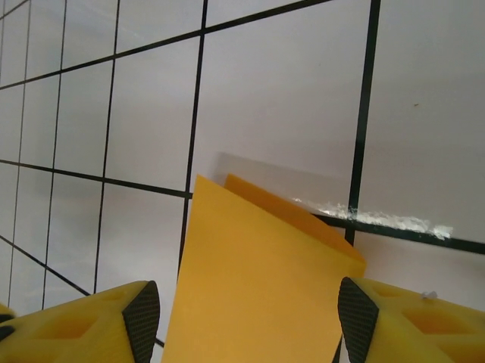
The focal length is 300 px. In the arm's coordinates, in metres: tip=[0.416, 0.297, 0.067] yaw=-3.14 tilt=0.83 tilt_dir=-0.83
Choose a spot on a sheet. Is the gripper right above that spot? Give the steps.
Sheet: pixel (258, 287)
Where the gripper would land: (312, 272)
Gap right in the picture ~ -0.028 m
Gap up in the picture ~ -0.010 m
Picture right, in the arm's axes = (cos(yaw), sin(yaw)) = (cos(-3.14), sin(-3.14)) = (-1.000, -0.002)
Picture up, in the arm's axes = (-sin(yaw), cos(yaw)) = (0.002, -1.000)
Move = gap right * picture right + gap up * picture up = -0.028 * (-1.000, -0.002) + (-0.010) * (0.002, -1.000) = (0.028, 0.010) m
Target = tip + move = (0.416, 0.297) + (0.028, 0.010) = (0.444, 0.307) m
Distance to move = sqrt(0.028**2 + 0.010**2) = 0.030 m
Lined up (within 0.02 m)? 0.030 >= 0.02, so no
